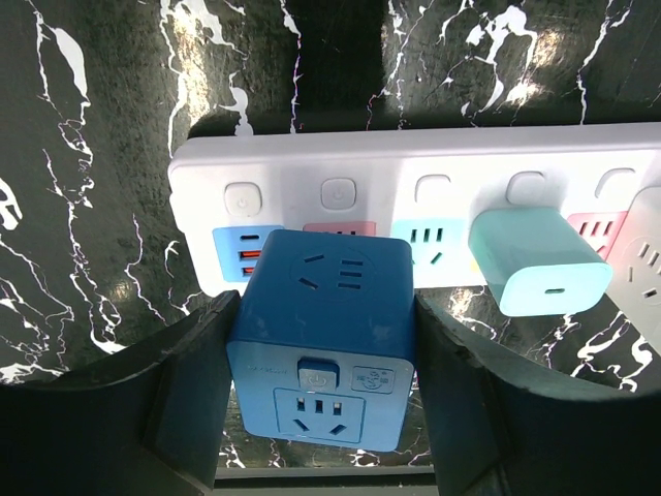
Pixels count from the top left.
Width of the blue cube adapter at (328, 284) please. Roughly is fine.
It measures about 5 centimeters.
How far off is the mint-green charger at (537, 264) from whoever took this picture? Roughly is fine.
It's 15 centimeters away.
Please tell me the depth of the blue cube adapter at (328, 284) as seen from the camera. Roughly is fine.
It's 13 centimeters away.
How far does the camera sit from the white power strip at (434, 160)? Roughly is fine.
About 17 centimeters from the camera.
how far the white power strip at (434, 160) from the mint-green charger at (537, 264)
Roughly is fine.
They're about 6 centimeters apart.
